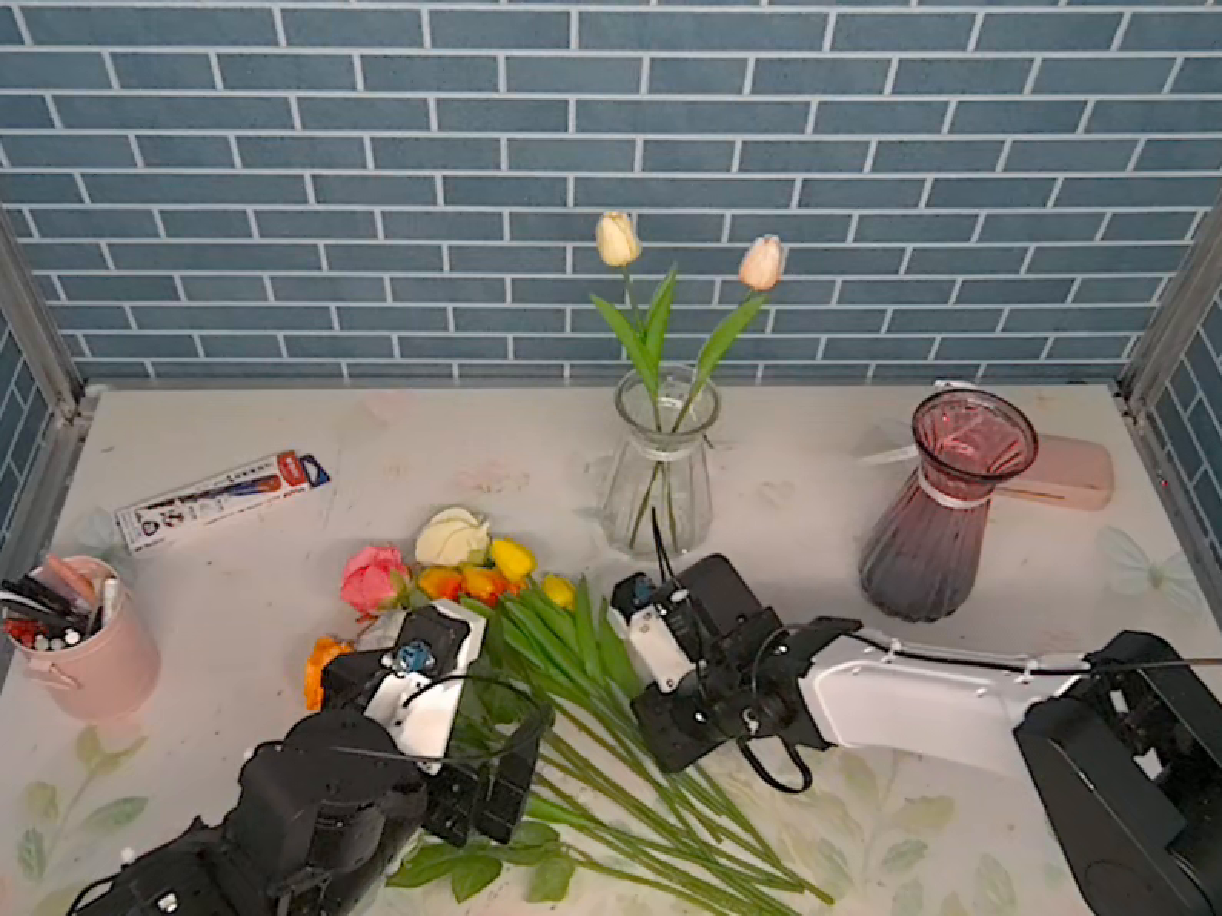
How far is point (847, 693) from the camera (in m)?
0.662
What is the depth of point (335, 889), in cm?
55.7
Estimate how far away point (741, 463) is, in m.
1.161
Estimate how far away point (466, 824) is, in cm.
65.4
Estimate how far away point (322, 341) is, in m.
1.229
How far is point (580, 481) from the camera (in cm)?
115.7
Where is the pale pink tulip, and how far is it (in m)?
(761, 268), 0.935 m
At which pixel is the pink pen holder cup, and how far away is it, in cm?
(80, 632), 89.6 cm
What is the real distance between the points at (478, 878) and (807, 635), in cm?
32.1
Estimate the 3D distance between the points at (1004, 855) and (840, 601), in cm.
26.4
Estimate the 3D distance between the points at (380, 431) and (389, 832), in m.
0.647
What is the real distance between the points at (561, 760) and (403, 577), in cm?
21.6
